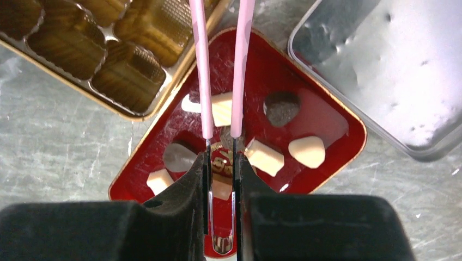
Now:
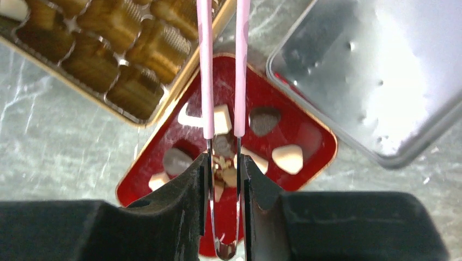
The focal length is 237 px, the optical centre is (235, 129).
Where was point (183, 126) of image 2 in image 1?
[186, 116]
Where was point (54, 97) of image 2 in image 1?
[25, 83]
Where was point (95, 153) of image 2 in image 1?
[82, 149]
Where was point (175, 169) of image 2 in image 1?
[178, 166]
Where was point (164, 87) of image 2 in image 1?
[165, 70]
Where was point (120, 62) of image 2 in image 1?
[107, 38]
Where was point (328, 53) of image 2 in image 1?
[363, 26]
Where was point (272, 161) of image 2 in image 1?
[288, 155]
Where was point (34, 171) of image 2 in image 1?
[10, 171]
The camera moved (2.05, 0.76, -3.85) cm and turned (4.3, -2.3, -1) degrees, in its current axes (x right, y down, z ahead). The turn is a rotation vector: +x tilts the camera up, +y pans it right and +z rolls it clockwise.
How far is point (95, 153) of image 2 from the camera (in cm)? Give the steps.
Same point in image 1: (82, 149)
Lens distortion: small
Corrected for the turn = (82, 149) rotated by (-4.3, 2.3, 1) degrees = (93, 164)
Parallax in y = 164 - 153 = 11 px
Pixels from centre = 164 - 129 = 35 px
Depth = (focal length * move down - pixels from centre * move ahead) / parallax = (237 * 0.76 - 35 * (-3.85)) / 11 = (180.12 - (-134.75)) / 11 = 314.87 / 11 = 28.6 cm
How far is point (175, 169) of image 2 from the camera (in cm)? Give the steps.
Same point in image 1: (178, 166)
Lens distortion: small
Corrected for the turn = (178, 166) rotated by (-4.3, 2.3, 1) degrees = (186, 183)
Parallax in y = 183 - 169 = 14 px
Pixels from centre = 183 - 129 = 54 px
Depth = (focal length * move down - pixels from centre * move ahead) / parallax = (237 * 0.76 - 54 * (-3.85)) / 14 = (180.12 - (-207.9)) / 14 = 388.02 / 14 = 27.7 cm
